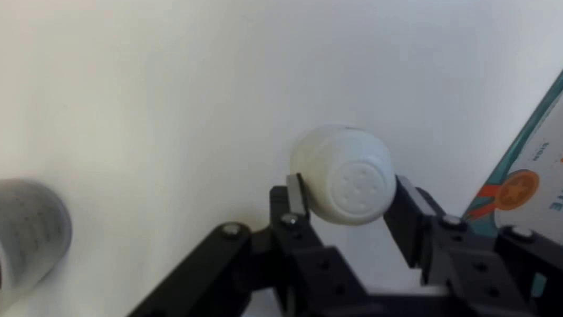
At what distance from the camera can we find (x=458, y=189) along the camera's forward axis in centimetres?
26.1

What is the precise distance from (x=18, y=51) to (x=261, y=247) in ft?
0.720

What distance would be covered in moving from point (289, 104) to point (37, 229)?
16.1cm

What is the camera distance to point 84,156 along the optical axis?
0.245 m

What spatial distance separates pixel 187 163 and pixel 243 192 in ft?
0.134

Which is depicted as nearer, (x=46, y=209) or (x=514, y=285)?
(x=514, y=285)

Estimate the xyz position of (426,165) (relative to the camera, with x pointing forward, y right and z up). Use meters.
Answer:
(0.258, 0.096, -0.005)

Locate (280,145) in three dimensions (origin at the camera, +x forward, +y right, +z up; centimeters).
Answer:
(25.2, -0.1, 0.9)

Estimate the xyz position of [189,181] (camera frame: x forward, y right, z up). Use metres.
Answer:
(0.250, -0.060, -0.015)

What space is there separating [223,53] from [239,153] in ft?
0.212

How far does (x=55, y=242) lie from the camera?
225 mm

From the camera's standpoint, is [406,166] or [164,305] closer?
[164,305]

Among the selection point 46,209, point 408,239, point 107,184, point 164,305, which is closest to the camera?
point 164,305

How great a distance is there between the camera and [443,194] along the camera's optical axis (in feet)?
0.854

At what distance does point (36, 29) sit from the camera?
238 mm

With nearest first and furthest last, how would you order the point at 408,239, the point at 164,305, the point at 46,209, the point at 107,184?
the point at 164,305, the point at 408,239, the point at 46,209, the point at 107,184

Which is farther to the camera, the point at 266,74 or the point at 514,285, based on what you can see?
the point at 266,74

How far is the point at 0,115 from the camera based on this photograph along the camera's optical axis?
9.48 inches

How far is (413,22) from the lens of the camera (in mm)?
253

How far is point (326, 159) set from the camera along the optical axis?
15.0 cm

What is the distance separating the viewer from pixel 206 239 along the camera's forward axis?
115mm

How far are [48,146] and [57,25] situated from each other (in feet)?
0.251
